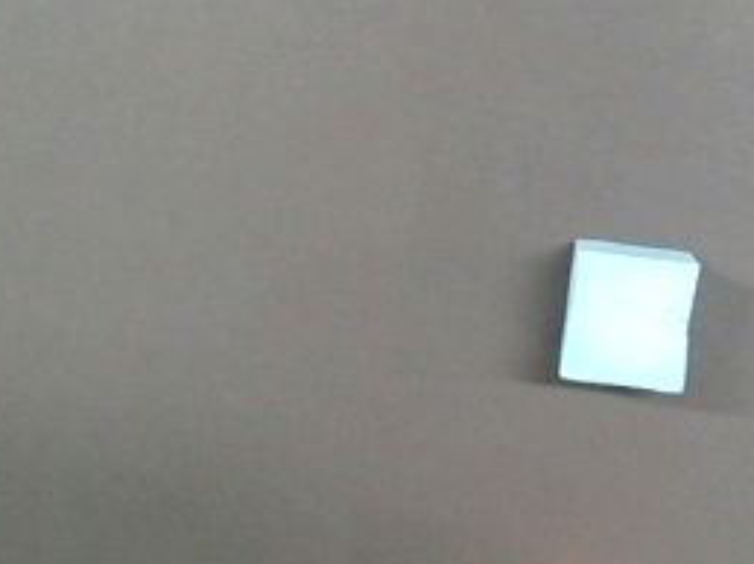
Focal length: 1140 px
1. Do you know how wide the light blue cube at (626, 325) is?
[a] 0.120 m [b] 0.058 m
[b] 0.058 m
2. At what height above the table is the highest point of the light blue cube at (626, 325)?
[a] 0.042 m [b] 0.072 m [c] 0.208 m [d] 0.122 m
[a] 0.042 m
